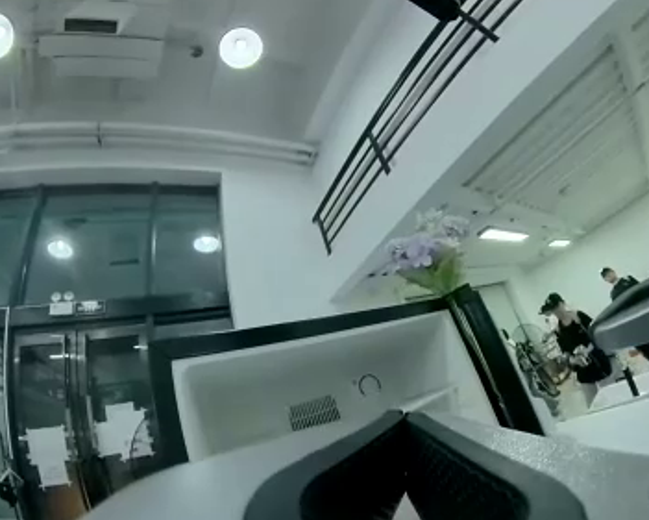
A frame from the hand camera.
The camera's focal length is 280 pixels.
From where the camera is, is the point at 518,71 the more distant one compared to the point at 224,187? no
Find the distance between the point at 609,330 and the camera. 0.15 meters
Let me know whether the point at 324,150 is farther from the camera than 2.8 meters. yes
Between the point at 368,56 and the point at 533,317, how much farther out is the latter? 1.11 meters
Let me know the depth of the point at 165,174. 3.94 meters
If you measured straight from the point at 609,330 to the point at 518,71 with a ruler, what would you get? 2.13 meters
